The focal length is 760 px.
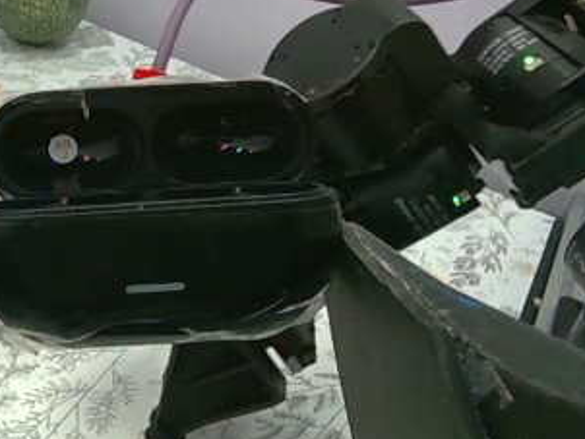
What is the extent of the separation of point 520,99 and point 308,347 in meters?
0.151

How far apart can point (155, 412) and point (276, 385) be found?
0.241 feet

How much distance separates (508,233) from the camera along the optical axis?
720 millimetres

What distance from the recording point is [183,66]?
0.849m

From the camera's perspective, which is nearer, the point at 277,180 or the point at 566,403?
the point at 566,403

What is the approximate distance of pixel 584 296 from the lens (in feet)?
2.168

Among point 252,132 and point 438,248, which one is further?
point 438,248

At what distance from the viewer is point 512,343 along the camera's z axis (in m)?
0.094

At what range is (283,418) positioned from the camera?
18.73 inches

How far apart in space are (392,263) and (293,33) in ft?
0.789

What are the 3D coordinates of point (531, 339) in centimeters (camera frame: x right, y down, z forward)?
(2.8, 1.4, 9.7)

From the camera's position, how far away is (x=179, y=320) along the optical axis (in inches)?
5.19

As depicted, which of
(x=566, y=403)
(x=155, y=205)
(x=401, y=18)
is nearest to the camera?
(x=566, y=403)

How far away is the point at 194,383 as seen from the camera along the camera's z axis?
0.397 metres

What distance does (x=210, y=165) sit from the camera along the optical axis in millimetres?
147

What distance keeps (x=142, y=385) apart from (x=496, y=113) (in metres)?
0.258

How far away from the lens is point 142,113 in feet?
0.471

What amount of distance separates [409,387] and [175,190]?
5.4 cm

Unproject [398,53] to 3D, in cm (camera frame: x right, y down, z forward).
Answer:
(4.3, -6.9, 32.2)

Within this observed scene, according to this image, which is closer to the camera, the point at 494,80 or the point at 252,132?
the point at 252,132

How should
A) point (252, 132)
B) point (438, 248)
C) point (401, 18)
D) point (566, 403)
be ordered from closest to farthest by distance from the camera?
point (566, 403), point (252, 132), point (401, 18), point (438, 248)

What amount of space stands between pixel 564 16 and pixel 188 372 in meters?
0.252

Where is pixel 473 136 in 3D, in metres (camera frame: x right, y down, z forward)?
(0.078, -0.037, 0.349)
